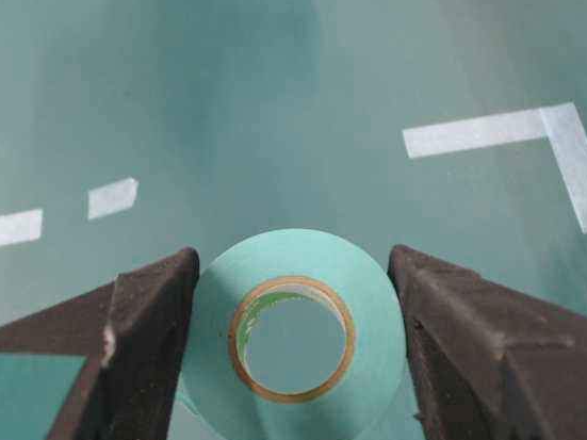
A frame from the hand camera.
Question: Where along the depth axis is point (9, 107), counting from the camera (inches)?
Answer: 15.9 inches

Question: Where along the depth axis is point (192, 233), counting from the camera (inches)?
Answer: 13.6 inches

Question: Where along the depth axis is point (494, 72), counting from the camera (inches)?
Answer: 14.6 inches

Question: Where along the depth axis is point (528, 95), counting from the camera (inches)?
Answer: 14.2 inches

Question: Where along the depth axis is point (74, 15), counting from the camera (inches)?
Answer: 17.2 inches

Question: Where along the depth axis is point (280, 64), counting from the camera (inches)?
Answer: 15.5 inches

